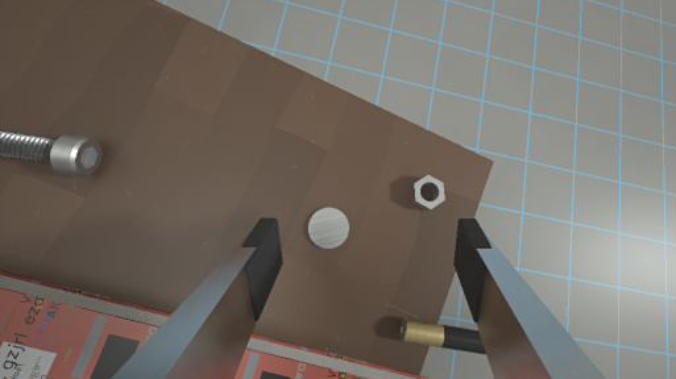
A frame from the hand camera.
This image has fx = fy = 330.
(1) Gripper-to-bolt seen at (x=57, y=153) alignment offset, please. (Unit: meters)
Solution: left by 0.133 meters, then up by 0.025 meters
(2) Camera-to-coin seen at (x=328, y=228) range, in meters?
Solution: 0.167 meters
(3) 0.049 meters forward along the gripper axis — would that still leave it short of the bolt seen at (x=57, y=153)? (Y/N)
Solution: N
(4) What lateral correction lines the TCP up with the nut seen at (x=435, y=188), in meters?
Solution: right by 0.035 meters
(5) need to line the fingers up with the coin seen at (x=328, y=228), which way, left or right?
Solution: left
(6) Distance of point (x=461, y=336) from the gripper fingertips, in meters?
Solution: 0.080 meters
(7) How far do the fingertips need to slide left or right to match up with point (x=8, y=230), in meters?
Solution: left by 0.163 meters
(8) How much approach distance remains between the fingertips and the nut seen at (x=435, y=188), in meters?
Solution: 0.059 meters
